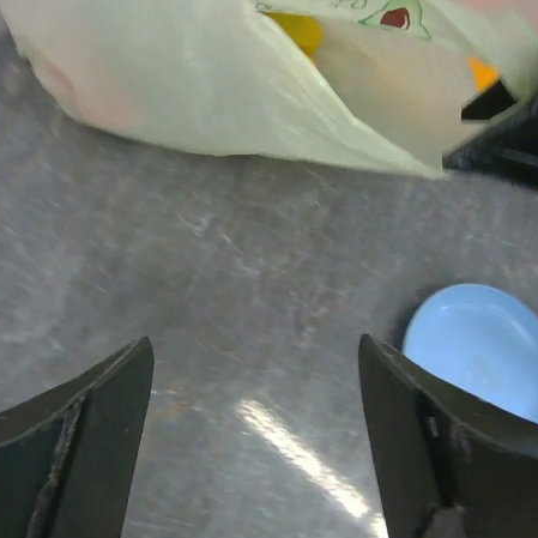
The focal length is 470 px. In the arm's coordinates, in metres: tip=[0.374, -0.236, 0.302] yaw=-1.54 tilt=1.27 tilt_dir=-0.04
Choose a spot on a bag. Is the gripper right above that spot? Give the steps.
Bag: pixel (218, 84)
Spot straight below the gripper: (185, 431)
Offset right in the image ≈ 0.001 m
Offset up in the image ≈ 0.246 m
Image right, in the arm's axes = (cos(yaw), sin(yaw)) = (cos(-1.54), sin(-1.54)) = (0.031, -1.000)
Image up, in the arm's axes = (-sin(yaw), cos(yaw)) = (1.000, 0.031)
Move = offset right × image right + offset up × image up = 0.001 × (0.031, -1.000) + 0.246 × (1.000, 0.031) = (0.246, 0.007) m
Target = tip + move = (0.374, -0.236) + (0.246, 0.007) = (0.620, -0.229) m
Length of the move = √(0.246² + 0.007²) = 0.246 m
Lined up (within 0.02 m)? 0.246 ≥ 0.02, so no
